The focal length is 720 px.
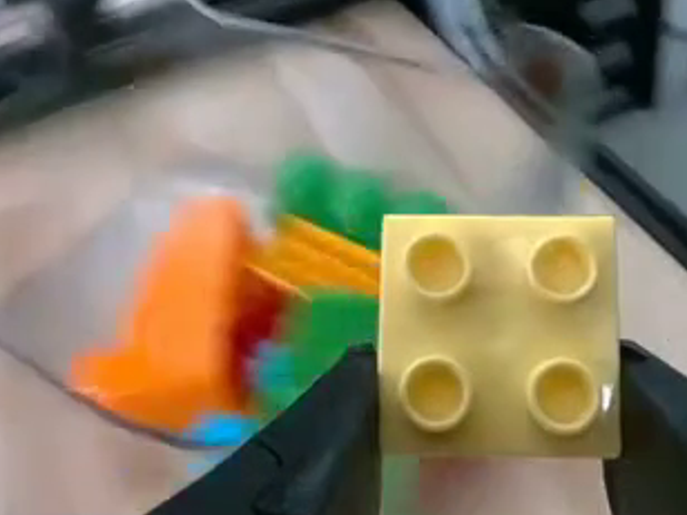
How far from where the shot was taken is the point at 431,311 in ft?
0.302

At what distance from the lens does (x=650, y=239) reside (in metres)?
0.296

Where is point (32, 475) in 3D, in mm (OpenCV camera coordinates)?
(-115, 81, 284)

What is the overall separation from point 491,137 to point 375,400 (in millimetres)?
299

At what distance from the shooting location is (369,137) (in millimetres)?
389

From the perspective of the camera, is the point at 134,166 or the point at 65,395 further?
the point at 134,166

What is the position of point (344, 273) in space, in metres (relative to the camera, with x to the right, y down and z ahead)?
(0.001, 0.006, 0.285)

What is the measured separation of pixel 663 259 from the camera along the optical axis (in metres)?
0.287

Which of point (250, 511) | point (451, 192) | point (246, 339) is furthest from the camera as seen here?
point (451, 192)

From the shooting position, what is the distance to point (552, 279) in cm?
9.0

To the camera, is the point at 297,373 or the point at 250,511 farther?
the point at 297,373

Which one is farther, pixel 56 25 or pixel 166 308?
pixel 56 25

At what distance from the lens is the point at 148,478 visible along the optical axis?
0.271 meters

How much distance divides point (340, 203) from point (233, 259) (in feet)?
0.169

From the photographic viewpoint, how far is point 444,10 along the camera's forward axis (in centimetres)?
42.8

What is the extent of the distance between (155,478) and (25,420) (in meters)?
0.069

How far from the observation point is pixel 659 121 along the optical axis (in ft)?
5.202

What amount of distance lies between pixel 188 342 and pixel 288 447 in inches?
7.66

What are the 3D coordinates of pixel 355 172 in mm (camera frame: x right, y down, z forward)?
(7, -43, 371)

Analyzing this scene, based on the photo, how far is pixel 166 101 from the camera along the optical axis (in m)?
0.455

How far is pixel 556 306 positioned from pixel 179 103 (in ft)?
1.296

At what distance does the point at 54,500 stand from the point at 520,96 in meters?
0.290

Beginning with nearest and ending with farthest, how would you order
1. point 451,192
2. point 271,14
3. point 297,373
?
point 297,373 < point 451,192 < point 271,14
